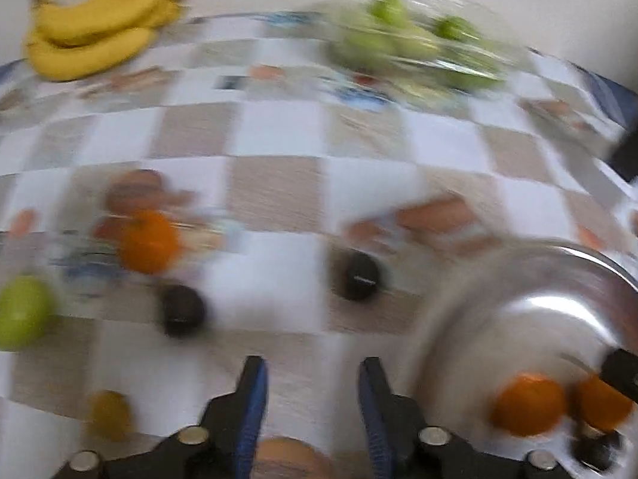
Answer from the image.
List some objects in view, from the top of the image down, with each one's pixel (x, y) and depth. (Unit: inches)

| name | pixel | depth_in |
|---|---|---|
| green fruit | [451, 27] | 12.1 |
| green fruit | [416, 43] | 10.4 |
| small yellow fruit | [54, 63] | 11.3 |
| orange fruit | [150, 243] | 7.3 |
| orange fruit | [531, 405] | 5.9 |
| orange fruit | [600, 406] | 5.8 |
| small yellow fruit | [110, 417] | 5.9 |

